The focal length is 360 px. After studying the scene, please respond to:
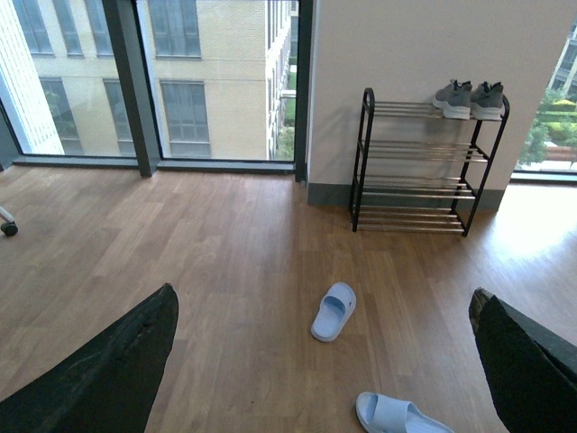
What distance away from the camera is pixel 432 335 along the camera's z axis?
3.180ft

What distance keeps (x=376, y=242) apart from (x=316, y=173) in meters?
0.382

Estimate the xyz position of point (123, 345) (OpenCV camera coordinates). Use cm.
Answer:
(-3.4, 2.6, 7.5)

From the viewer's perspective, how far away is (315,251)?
4.258 feet

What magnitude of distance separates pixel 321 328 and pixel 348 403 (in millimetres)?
203

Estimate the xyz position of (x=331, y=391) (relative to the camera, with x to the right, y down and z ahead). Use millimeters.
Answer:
(100, 394, 832)

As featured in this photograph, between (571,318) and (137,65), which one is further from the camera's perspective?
(137,65)

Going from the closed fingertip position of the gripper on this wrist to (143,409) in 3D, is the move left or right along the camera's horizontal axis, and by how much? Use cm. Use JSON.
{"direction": "left", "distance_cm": 4.3}

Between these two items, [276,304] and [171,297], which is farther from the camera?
[276,304]

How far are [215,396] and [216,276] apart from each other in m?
0.429

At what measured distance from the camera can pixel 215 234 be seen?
139.3 centimetres

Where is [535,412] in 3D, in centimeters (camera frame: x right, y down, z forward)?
(5.2, 4.0, 7.5)

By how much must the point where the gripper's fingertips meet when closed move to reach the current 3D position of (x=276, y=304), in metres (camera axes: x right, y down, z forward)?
(-0.044, 0.224, 0.963)

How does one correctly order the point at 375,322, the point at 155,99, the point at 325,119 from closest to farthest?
1. the point at 375,322
2. the point at 325,119
3. the point at 155,99

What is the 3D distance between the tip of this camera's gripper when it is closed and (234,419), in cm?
79.4

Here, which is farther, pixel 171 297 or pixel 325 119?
pixel 325 119

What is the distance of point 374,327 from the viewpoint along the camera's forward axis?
98.8 centimetres

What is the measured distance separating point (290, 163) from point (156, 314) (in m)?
1.894

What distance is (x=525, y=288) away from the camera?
1.137 metres

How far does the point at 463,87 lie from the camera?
118.1cm

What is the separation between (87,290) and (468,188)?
4.829 feet

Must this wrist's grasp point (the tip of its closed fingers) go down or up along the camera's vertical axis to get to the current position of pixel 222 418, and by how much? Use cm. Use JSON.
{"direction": "down", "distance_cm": 40.4}

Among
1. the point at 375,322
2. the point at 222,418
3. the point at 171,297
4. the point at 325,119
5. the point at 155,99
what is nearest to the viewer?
the point at 171,297

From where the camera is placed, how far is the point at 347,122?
1.385 m

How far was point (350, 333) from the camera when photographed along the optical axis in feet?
3.188

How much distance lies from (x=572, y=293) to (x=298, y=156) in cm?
118.8

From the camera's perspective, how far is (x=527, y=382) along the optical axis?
0.078m
